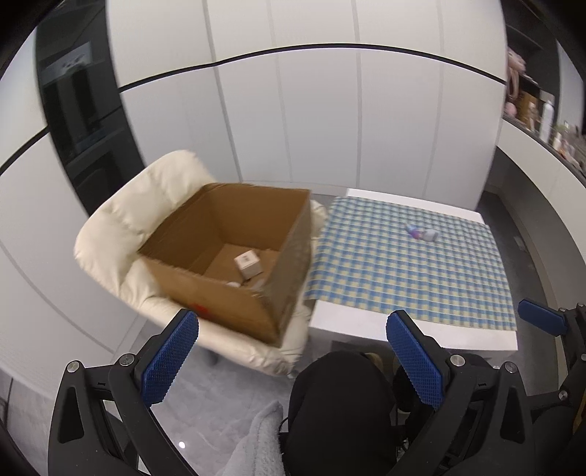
Depth to point (323, 302), please. Reply in plain English.
Roughly 48.7 cm.
Depth to point (289, 353), please. Reply in plain English.
Roughly 46.3 cm.
Depth to point (151, 362), please. Reply in plain English.
Roughly 6.4 cm.
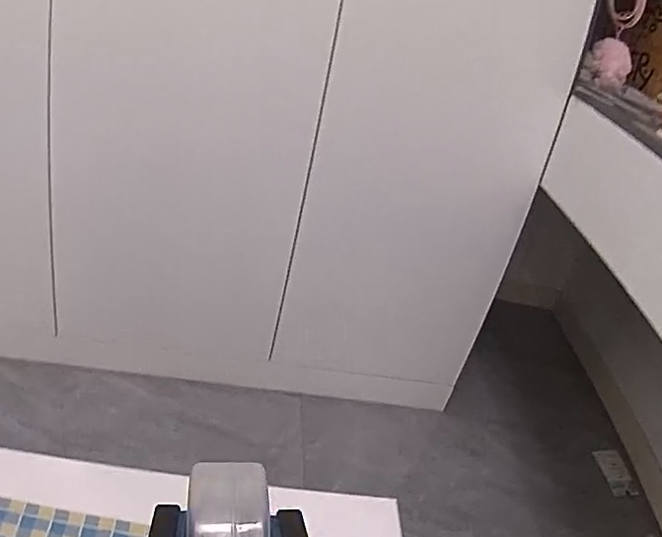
Depth to point (433, 448), please. Reply in plain English.
Roughly 133.0 cm.
Depth to point (326, 322), please. Reply in plain English.
Roughly 127.8 cm.
Depth to point (616, 26), please. Reply in plain English.
Roughly 116.7 cm.
